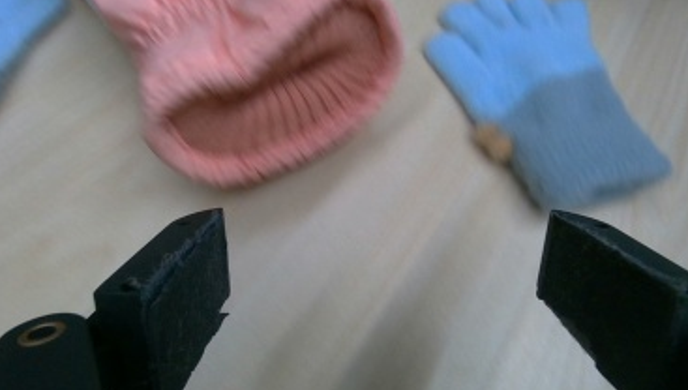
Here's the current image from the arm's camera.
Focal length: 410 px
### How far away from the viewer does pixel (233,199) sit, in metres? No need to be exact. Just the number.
0.16

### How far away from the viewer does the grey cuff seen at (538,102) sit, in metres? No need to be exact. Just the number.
0.18

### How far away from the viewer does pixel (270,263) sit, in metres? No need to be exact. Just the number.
0.15

